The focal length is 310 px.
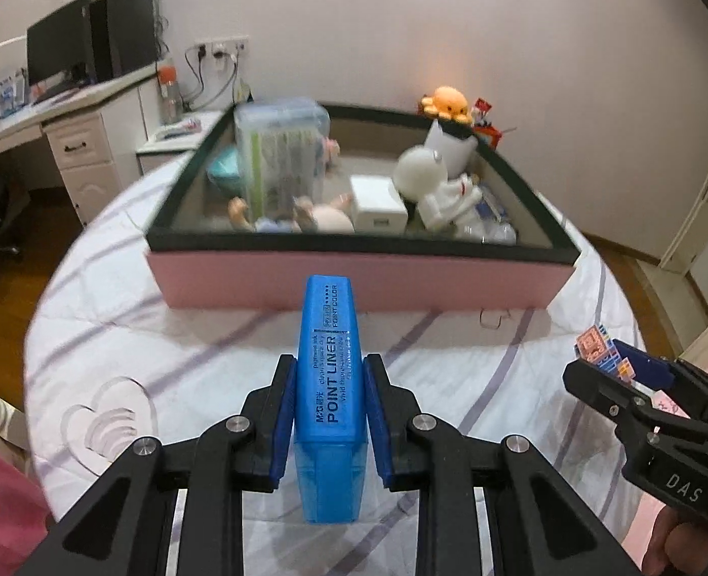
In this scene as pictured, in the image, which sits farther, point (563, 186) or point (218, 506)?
point (563, 186)

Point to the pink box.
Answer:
(358, 280)

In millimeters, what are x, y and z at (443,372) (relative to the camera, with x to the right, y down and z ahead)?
(53, 49, 173)

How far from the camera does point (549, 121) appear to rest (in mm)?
1190

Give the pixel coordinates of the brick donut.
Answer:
[597,350]

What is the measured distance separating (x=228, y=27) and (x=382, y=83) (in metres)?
0.699

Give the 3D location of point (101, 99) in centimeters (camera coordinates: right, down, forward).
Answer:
(-76.9, -59.1, 59.1)

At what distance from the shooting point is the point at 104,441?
10.7 centimetres

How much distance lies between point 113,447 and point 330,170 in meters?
0.294

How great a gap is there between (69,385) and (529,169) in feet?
6.032

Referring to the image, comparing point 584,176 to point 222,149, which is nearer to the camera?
point 222,149

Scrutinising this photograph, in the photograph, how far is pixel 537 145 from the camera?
4.259ft

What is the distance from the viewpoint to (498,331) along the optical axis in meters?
0.199

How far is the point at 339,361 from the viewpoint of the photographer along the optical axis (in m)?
0.106

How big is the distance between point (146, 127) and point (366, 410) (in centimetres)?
131.9

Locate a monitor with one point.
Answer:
(60, 57)

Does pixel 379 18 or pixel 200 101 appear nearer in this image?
pixel 379 18

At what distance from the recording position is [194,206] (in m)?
0.202

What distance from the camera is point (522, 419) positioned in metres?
0.156

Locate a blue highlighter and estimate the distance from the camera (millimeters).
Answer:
[325, 315], 120 millimeters

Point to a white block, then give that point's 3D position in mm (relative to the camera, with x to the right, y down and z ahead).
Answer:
(377, 201), at (18, -65, 231)

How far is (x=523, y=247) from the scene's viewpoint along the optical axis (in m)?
0.169

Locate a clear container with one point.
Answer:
(278, 151)
